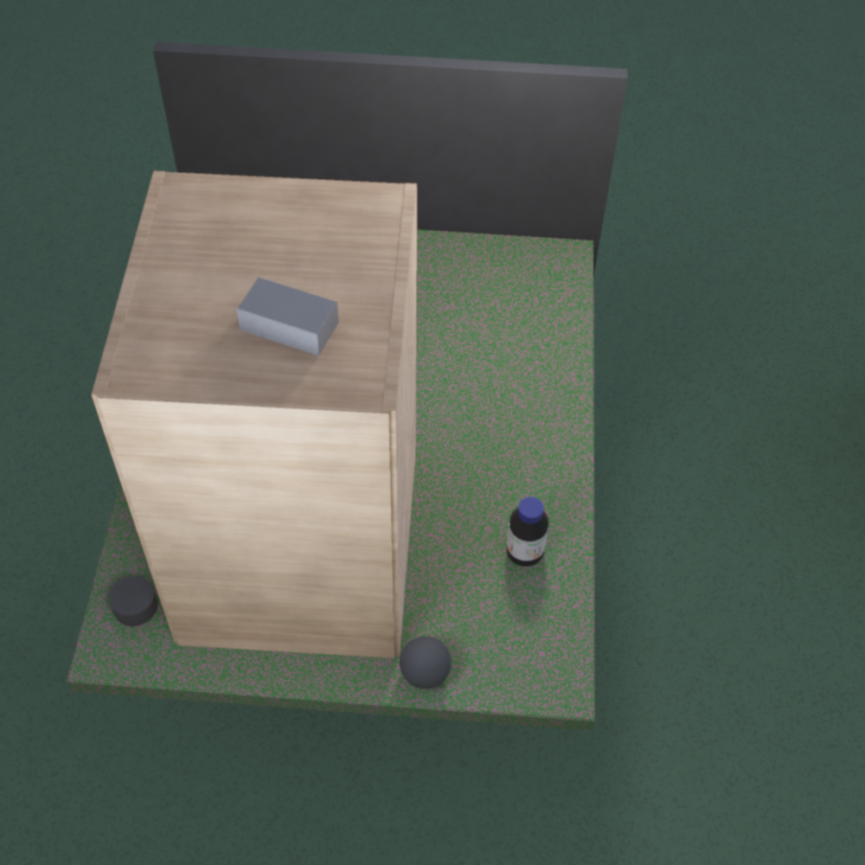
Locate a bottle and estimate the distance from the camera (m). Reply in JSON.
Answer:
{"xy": [528, 533], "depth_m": 1.504}

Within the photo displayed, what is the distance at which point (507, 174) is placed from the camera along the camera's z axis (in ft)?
5.954

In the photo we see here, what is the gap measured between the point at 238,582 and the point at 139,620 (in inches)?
8.12

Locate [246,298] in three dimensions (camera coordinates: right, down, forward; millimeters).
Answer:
(-169, -122, 1136)

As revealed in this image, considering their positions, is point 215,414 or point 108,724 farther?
point 108,724

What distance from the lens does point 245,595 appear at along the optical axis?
4.535 feet

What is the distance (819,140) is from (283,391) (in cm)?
267.9

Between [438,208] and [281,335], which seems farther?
[438,208]

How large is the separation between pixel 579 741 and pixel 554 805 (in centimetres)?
13.5

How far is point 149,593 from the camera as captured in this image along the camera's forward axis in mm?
1500

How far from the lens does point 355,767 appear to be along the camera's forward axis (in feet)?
7.641

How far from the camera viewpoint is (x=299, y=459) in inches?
45.79

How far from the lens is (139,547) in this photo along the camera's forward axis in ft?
5.153

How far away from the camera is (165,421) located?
1.127 meters

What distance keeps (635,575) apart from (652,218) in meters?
1.061

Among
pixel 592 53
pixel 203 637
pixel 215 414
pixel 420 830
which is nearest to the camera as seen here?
pixel 215 414

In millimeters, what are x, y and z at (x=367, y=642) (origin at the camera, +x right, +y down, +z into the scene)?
(-76, 245, 1457)

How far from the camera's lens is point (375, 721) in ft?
7.819

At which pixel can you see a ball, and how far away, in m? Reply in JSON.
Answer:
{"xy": [425, 662], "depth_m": 1.420}
